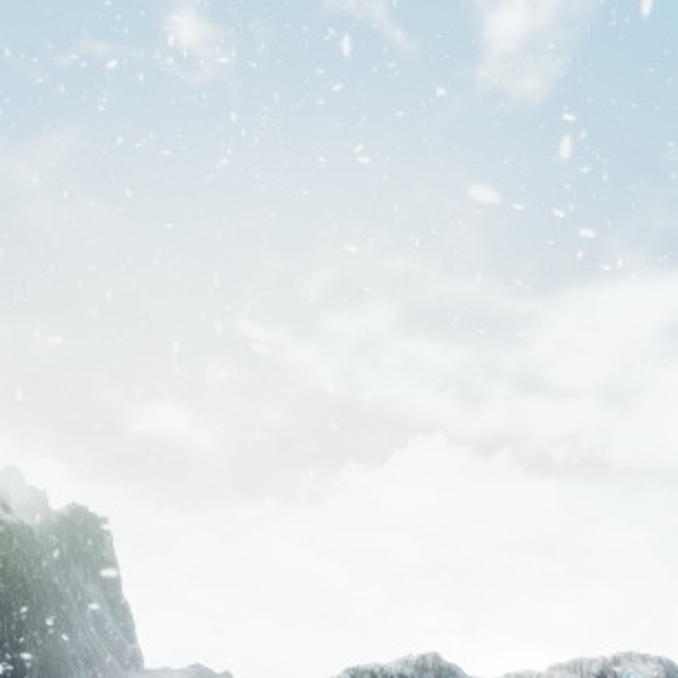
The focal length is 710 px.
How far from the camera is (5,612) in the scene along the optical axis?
109 ft

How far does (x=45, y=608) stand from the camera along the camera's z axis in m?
35.6

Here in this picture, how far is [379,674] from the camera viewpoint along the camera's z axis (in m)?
19.7

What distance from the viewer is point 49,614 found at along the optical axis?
35652mm

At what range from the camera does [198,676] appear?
6639 centimetres

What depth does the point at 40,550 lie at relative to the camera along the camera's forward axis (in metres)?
38.8

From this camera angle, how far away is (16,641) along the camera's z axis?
3252 cm

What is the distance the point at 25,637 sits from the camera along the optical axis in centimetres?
3306
